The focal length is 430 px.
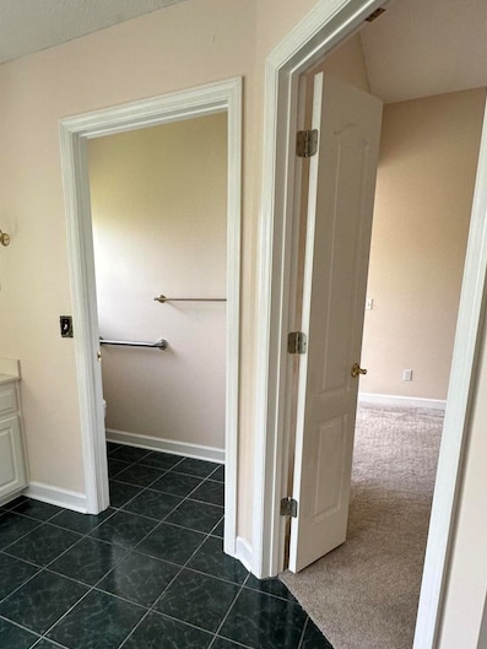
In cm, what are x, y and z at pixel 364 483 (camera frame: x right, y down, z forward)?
(82, 111, 293)

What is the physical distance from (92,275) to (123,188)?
4.12 ft

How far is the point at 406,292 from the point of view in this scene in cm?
460

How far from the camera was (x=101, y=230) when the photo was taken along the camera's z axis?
11.2 feet

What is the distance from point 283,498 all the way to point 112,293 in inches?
87.1

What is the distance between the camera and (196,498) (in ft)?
8.64

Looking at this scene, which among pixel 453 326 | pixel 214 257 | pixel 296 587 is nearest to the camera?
pixel 296 587

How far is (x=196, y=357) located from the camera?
320 centimetres

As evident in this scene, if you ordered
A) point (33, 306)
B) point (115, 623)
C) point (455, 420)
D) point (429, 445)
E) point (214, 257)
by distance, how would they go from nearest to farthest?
point (455, 420) < point (115, 623) < point (33, 306) < point (214, 257) < point (429, 445)

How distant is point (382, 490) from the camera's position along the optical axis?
2839 mm

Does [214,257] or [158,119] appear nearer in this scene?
[158,119]

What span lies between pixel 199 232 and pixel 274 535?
207 cm

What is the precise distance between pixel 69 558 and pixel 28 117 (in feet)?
7.55

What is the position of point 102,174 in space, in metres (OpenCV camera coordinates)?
(-1.11, -1.12, 3.39)

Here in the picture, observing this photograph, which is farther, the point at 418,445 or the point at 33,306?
the point at 418,445

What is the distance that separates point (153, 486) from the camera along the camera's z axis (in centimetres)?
277

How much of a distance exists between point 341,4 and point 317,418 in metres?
1.40

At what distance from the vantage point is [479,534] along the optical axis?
2.99 feet

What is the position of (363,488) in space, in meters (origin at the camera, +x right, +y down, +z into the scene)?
(0.79, 1.11, 2.85)

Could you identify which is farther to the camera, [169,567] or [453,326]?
[453,326]

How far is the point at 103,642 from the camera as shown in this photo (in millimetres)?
1462

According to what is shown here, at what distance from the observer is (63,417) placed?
7.82 feet

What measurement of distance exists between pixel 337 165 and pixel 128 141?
2011mm
